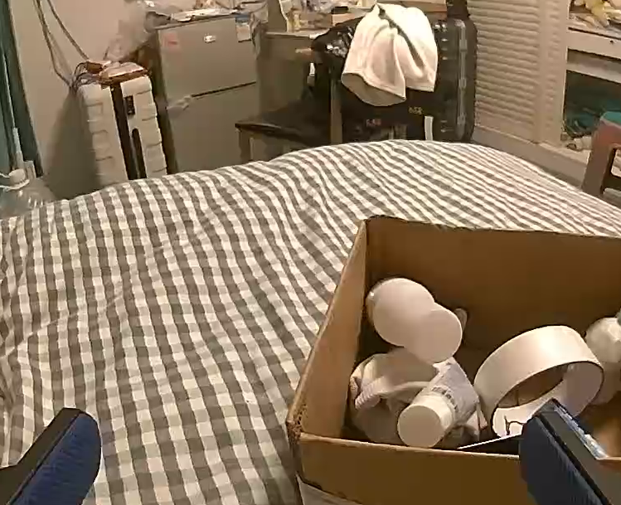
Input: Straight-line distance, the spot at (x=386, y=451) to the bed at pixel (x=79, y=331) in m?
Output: 0.28 metres
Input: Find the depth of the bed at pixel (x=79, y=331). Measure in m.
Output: 0.37 metres
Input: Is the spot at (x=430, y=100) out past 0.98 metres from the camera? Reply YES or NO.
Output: YES
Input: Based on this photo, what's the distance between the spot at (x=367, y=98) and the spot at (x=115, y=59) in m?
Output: 1.19 metres
